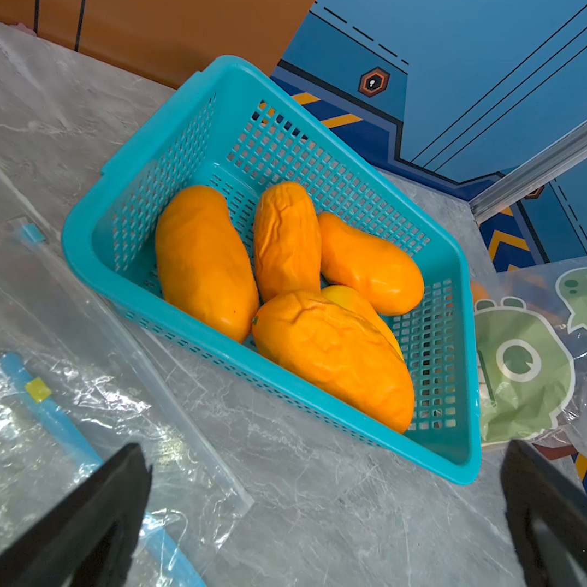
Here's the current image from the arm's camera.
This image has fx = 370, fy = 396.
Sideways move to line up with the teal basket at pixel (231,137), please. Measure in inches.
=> 4.1 in left.
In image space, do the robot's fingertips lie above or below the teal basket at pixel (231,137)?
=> Below.
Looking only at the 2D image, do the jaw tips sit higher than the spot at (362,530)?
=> Yes.
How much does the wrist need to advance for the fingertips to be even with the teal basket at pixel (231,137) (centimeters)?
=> 34.3 cm.
